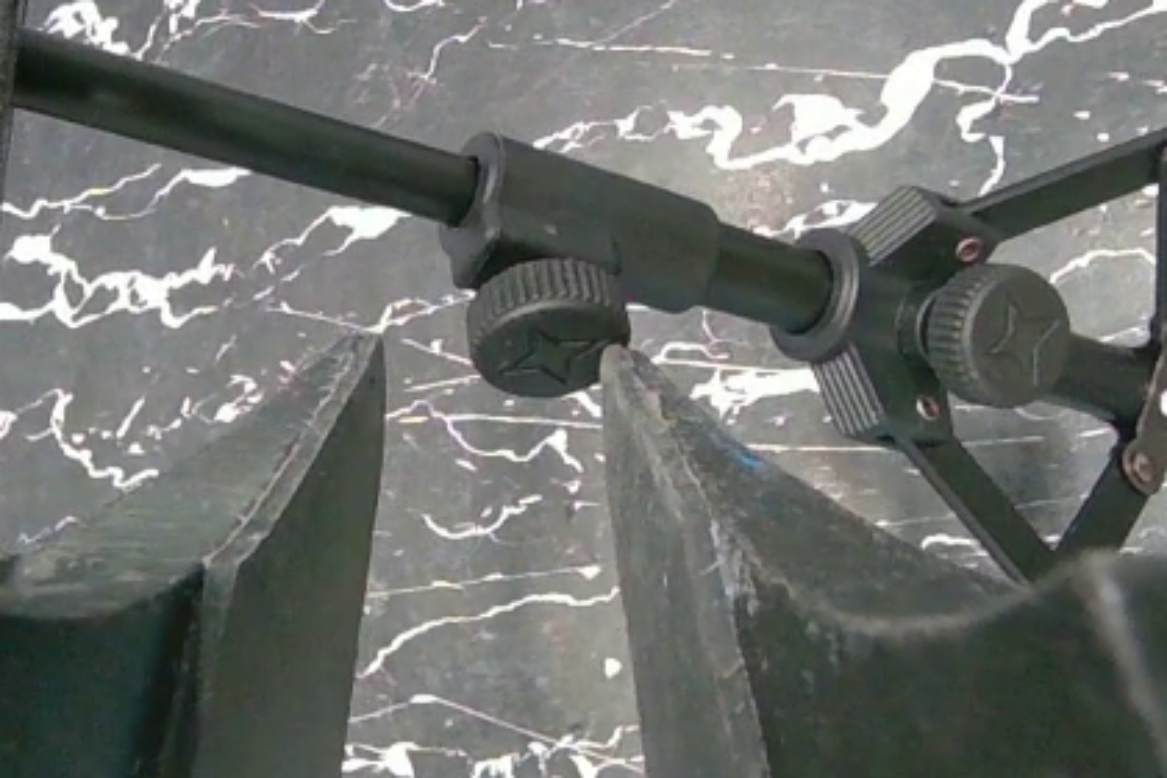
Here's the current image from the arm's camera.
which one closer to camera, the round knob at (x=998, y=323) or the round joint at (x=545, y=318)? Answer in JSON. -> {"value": "round joint"}
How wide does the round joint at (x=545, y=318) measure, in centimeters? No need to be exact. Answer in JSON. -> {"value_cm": 2}
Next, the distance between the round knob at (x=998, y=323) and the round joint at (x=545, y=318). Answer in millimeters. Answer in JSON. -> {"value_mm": 75}
